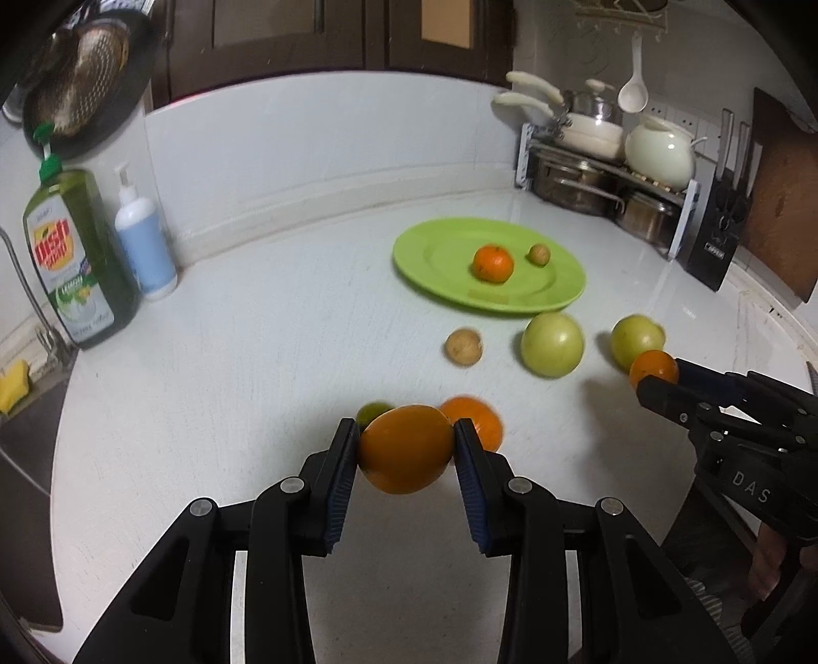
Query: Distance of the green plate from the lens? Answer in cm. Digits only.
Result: 35.3
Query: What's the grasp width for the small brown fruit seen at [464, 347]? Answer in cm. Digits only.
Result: 2.7
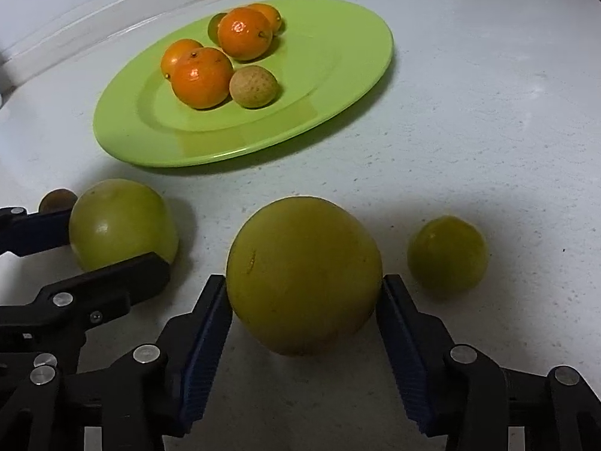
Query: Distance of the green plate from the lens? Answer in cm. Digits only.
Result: 24.8
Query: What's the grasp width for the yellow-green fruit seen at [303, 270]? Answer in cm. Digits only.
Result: 4.5
